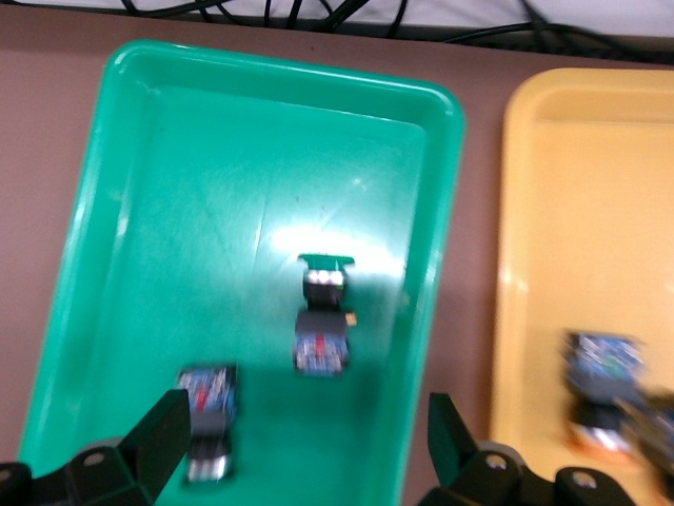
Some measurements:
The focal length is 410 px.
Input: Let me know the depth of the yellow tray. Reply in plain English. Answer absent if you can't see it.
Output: About 28.3 cm.
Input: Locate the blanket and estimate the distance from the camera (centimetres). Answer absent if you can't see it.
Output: absent
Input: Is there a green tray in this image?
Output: Yes.
